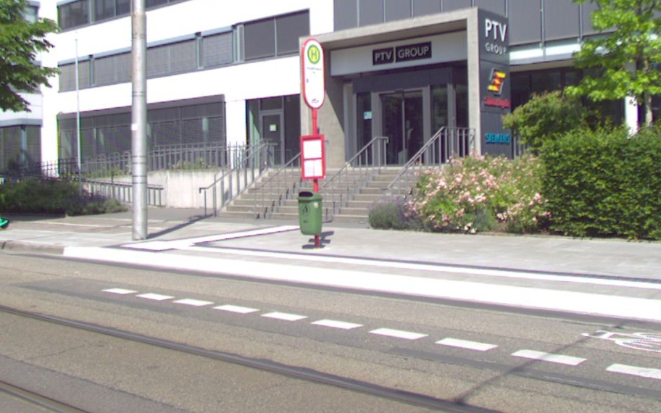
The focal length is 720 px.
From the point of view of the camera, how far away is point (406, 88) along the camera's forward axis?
22.5 metres

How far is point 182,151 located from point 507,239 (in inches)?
595

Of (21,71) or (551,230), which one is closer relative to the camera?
(551,230)

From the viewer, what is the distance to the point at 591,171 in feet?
42.0

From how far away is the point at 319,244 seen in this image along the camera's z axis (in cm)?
1343

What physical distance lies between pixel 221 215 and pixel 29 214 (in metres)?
8.69

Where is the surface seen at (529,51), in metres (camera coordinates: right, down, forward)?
(5.79, -4.38, 21.11)

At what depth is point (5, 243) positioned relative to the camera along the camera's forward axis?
15847 millimetres

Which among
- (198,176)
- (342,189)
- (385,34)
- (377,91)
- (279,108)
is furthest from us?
(279,108)

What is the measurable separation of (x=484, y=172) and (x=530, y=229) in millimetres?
3483

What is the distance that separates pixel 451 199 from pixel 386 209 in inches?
54.3

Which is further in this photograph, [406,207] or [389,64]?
[389,64]

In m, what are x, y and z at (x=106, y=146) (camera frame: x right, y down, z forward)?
(-12.62, -3.27, 40.25)

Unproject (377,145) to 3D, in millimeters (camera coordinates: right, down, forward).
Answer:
(1498, -1939, 23346)

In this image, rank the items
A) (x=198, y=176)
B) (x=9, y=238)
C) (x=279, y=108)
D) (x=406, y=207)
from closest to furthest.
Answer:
(x=406, y=207), (x=9, y=238), (x=198, y=176), (x=279, y=108)

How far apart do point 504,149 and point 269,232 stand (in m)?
8.24

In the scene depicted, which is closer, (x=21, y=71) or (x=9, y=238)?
(x=9, y=238)

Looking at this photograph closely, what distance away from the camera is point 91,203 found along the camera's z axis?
23.9 metres

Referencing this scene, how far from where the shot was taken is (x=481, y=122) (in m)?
19.9

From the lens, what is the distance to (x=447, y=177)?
15743mm

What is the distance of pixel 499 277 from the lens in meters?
9.01

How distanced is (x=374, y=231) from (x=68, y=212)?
40.0ft

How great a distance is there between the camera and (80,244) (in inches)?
595
